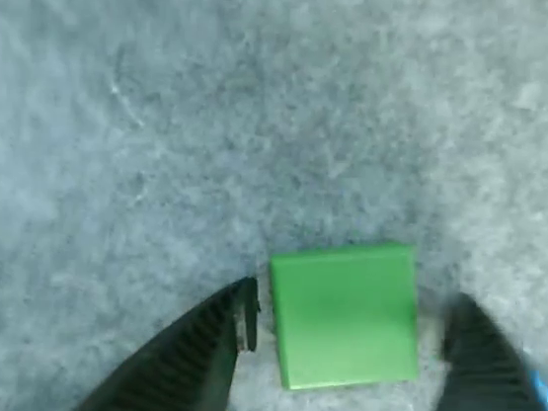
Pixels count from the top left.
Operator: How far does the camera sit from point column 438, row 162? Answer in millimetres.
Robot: 113 millimetres
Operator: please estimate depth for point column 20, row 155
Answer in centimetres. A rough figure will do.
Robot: 11 centimetres
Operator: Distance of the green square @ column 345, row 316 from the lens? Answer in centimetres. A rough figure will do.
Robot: 11 centimetres
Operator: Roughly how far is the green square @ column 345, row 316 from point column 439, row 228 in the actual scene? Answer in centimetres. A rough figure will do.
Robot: 3 centimetres
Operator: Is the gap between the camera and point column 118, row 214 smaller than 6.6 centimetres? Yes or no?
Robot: no
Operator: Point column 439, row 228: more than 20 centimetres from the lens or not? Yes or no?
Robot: no
